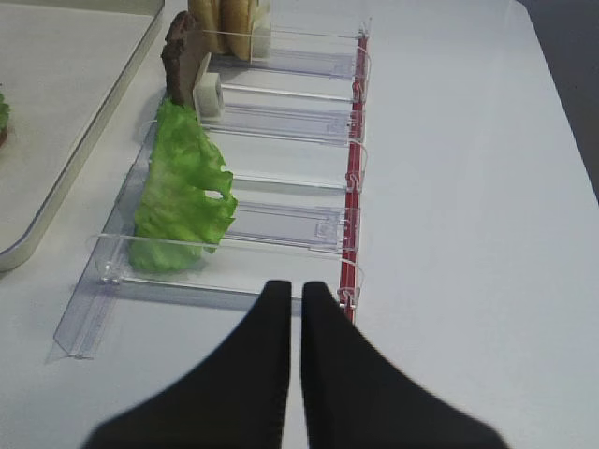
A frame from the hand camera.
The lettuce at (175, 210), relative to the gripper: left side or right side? Left
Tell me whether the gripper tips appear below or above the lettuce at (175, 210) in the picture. Below
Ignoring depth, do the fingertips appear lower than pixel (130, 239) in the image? Yes
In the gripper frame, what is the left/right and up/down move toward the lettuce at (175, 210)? Left by 8.2 cm, down by 4.3 cm
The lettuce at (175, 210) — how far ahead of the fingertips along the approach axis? 17.7 cm
